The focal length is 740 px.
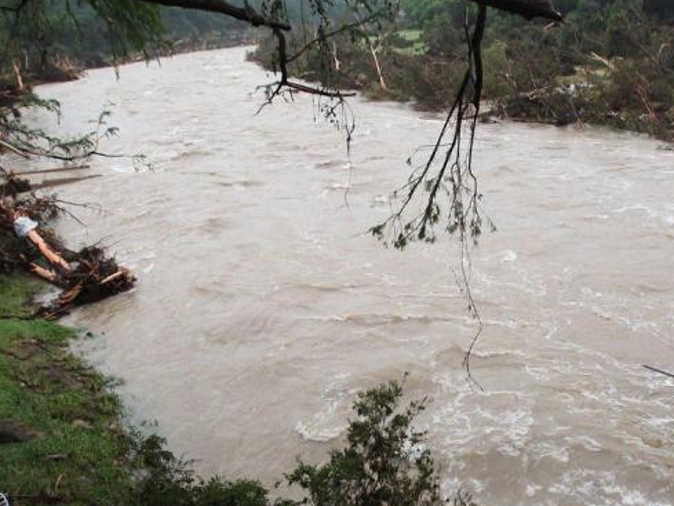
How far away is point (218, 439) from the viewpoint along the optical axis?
7.09m

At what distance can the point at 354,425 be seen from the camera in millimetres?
4885

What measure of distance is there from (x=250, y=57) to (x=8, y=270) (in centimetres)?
4054

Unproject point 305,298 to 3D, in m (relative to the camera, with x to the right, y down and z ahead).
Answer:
(-0.38, 0.64, 10.13)

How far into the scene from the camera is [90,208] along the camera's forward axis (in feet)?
52.9

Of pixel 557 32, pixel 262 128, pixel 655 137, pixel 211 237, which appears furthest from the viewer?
pixel 557 32

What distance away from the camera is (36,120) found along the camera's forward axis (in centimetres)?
2937

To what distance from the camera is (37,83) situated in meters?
40.8

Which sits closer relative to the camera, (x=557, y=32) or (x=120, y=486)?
(x=120, y=486)

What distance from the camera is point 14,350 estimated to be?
8.64m

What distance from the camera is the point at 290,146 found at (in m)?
20.1

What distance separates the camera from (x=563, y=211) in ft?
41.2

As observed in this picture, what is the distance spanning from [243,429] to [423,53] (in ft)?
83.1

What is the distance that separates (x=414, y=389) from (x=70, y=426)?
327 cm

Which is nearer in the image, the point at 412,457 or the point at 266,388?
the point at 412,457

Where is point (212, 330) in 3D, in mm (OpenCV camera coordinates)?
(-1510, 1004, 9570)

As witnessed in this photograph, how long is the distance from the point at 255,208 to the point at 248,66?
110 feet

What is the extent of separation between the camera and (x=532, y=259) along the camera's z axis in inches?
416

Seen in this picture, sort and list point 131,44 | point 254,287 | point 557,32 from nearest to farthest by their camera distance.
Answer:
point 131,44, point 254,287, point 557,32

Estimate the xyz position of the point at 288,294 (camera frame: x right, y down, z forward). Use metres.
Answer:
(-0.61, 0.60, 10.34)

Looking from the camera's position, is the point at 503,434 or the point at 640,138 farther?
the point at 640,138

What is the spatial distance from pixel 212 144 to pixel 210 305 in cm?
1158

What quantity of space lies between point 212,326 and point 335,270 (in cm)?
214
